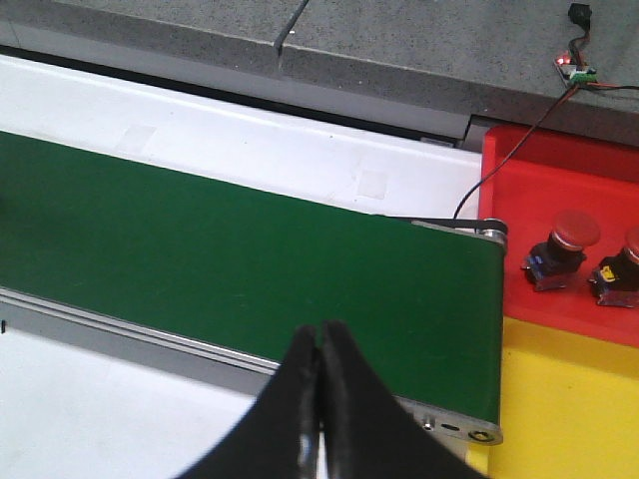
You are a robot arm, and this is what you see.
Q1. What's the camera's distance to the yellow plastic tray at (568, 398)?
A1. About 38.8 cm from the camera.

Q2. What's the camera's distance to the surface at (491, 378)?
A2. About 32.9 cm from the camera.

Q3. What's the camera's distance to the surface at (302, 255)?
A3. About 39.1 cm from the camera.

